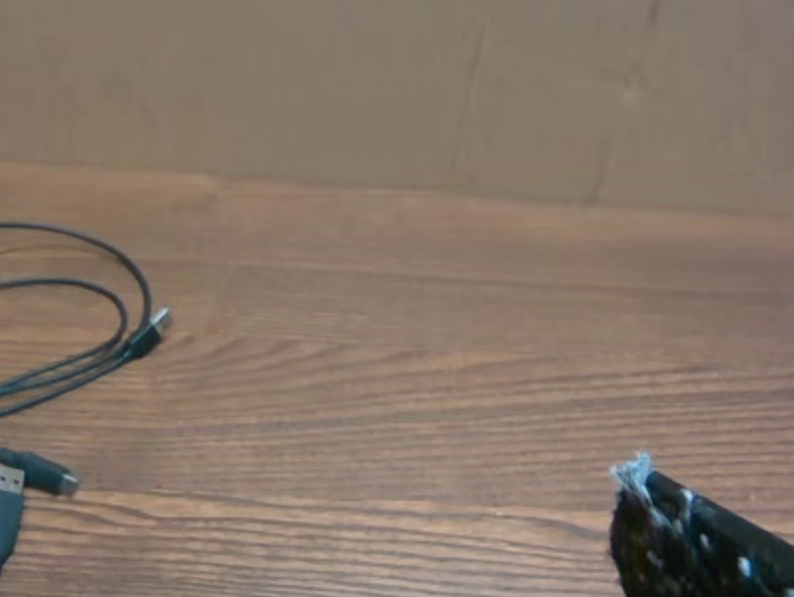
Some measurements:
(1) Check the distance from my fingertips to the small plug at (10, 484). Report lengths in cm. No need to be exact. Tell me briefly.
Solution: The distance separating the small plug at (10, 484) from the fingertips is 23cm.
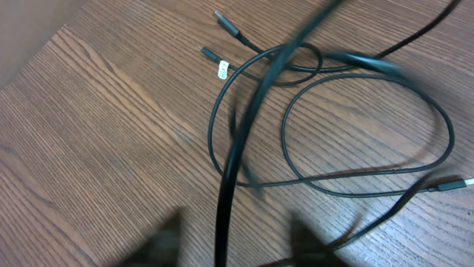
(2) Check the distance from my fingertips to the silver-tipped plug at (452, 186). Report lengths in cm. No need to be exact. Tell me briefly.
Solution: The distance separating the silver-tipped plug at (452, 186) from the fingertips is 21cm.
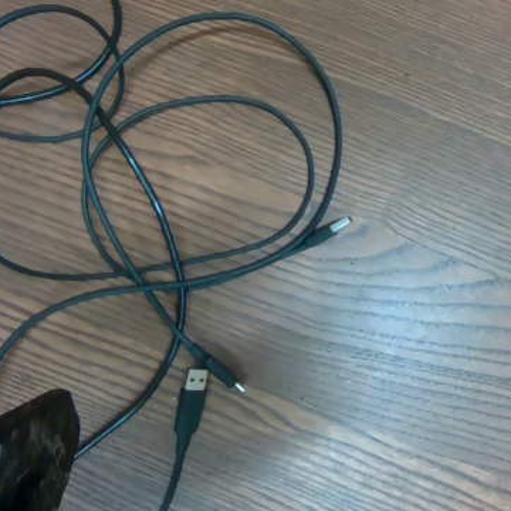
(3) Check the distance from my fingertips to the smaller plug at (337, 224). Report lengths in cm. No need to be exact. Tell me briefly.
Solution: The distance separating the smaller plug at (337, 224) from the fingertips is 21cm.
